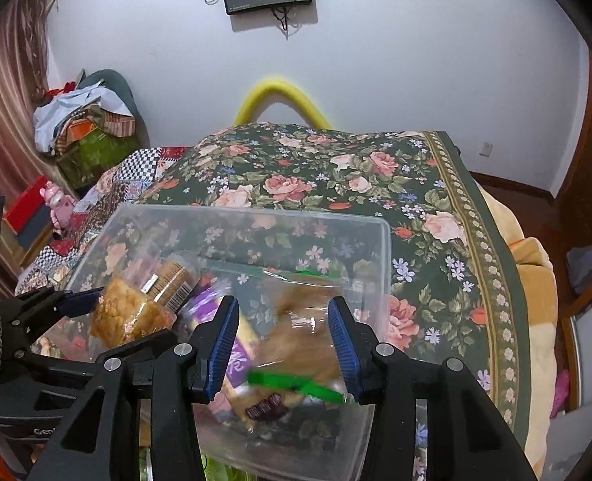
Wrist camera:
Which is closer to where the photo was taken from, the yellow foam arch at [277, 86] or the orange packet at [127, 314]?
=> The orange packet
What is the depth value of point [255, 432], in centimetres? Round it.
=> About 13 cm
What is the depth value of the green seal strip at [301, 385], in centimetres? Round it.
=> About 14 cm
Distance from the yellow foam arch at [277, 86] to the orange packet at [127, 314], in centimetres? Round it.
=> About 122 cm
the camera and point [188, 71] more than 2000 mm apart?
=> No
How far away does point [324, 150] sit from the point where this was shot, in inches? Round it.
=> About 19 in
